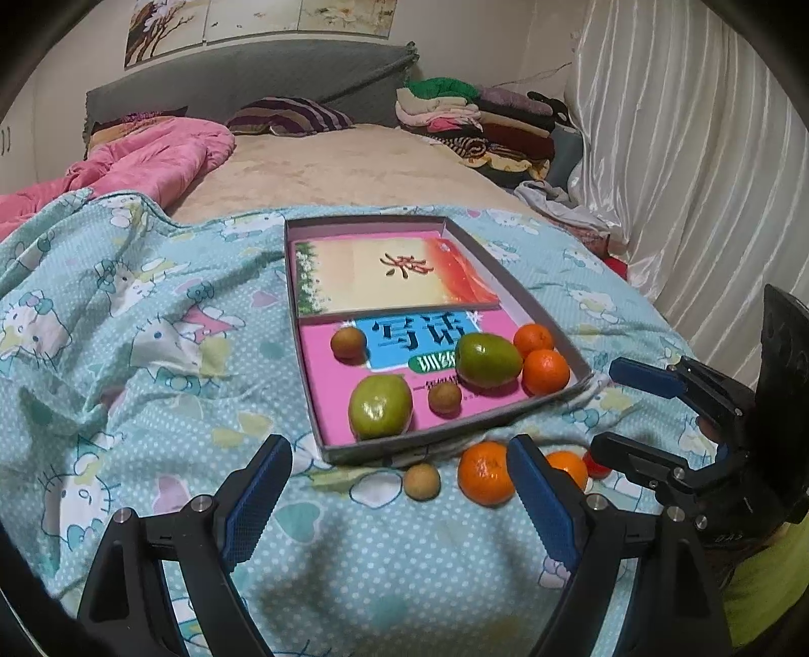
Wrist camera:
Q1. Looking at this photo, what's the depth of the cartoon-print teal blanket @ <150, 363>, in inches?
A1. 7.4 inches.

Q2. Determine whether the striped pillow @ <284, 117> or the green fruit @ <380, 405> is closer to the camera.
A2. The green fruit.

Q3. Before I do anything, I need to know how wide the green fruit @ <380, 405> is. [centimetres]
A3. 3.8 centimetres.

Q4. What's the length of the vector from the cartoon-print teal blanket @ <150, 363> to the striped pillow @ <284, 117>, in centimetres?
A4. 138.2 centimetres.

